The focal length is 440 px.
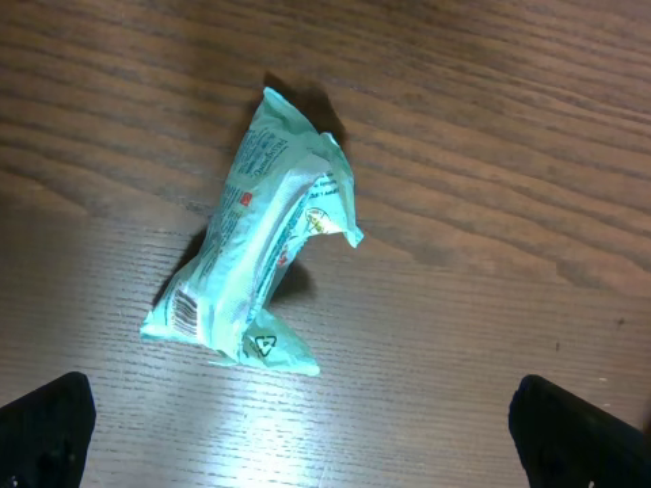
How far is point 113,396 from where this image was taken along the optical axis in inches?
8.71

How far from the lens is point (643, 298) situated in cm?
25.5

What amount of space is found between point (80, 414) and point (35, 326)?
0.146m

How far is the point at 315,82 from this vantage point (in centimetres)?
20.2

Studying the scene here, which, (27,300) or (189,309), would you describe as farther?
(27,300)

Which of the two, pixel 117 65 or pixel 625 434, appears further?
pixel 117 65

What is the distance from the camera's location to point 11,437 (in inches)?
2.72

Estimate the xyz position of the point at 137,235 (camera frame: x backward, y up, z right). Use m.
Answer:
(-0.205, 0.004, -0.090)

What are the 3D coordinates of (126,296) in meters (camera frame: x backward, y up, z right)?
(-0.210, -0.026, -0.098)

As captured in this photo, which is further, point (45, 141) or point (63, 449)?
point (45, 141)

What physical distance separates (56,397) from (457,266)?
0.638 feet

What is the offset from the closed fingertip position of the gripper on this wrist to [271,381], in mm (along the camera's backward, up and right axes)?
(-138, -39, -22)

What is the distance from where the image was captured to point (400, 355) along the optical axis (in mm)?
240

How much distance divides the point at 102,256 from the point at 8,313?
0.180ft

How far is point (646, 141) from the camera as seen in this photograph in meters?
0.234

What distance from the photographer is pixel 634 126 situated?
9.09 inches

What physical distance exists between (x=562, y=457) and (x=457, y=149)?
16.3 centimetres

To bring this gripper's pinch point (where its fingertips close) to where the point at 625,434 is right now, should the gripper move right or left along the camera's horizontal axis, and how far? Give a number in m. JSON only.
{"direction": "right", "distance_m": 0.053}

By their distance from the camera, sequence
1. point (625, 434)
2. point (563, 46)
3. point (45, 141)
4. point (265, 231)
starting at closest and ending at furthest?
point (625, 434) < point (265, 231) < point (45, 141) < point (563, 46)

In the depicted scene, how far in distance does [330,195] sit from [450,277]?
9.7 centimetres

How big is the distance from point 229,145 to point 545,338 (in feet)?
0.655

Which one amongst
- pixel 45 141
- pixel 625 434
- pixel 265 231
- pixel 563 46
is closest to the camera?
pixel 625 434

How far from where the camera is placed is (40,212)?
0.196 meters

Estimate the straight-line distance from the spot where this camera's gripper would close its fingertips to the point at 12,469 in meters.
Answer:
0.052

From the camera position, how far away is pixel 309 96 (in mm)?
203

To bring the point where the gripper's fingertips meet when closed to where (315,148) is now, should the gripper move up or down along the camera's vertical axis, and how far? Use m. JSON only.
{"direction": "up", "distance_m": 0.072}

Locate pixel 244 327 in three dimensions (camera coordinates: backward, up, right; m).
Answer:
(-0.171, -0.033, -0.032)
